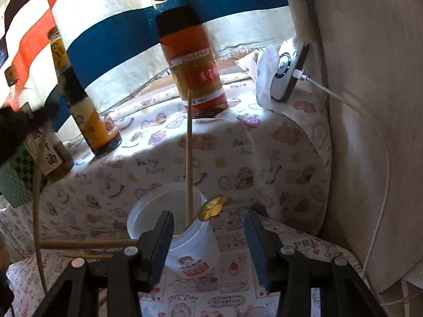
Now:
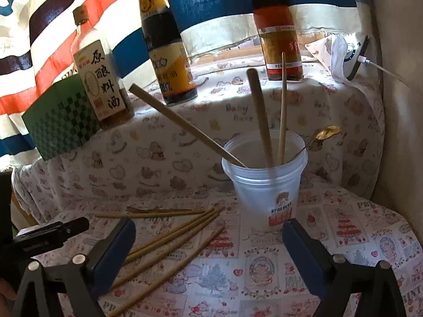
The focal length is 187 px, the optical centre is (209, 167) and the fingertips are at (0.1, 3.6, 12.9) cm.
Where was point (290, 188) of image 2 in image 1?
[191, 252]
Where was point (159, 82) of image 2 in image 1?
[84, 137]
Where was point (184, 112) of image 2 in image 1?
[103, 169]
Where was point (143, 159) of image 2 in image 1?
[86, 208]
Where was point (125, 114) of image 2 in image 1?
[64, 167]
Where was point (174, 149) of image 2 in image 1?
[106, 200]
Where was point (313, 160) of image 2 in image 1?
[244, 197]
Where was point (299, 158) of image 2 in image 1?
[193, 226]
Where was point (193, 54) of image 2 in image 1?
[98, 112]
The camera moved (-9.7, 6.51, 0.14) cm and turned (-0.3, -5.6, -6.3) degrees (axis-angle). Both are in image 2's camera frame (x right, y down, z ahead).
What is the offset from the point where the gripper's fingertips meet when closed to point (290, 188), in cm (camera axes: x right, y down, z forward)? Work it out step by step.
Match in image 1: (191, 252)
Lens distortion: too large to triangulate
Depth by eye ≈ 18.2 cm
Right of the camera ≈ 8.4 cm
Down from the camera ≈ 2.3 cm
Offset = (right, down, depth) - fingertips = (8.4, 2.3, 18.2) - (0.1, 3.6, 12.9) = (8.3, -1.3, 5.3) cm
Is that point where the fingertips would close? no
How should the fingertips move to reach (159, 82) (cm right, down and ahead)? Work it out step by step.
Match in image 1: (84, 137)
Lens distortion: too large to triangulate
Depth by eye ≈ 27.7 cm
Right of the camera ≈ -8.2 cm
Down from the camera ≈ -13.9 cm
Offset = (right, down, depth) - fingertips = (-8.2, -13.9, 27.7) - (0.1, 3.6, 12.9) = (-8.3, -17.5, 14.8) cm
Is that point where the fingertips would close? no
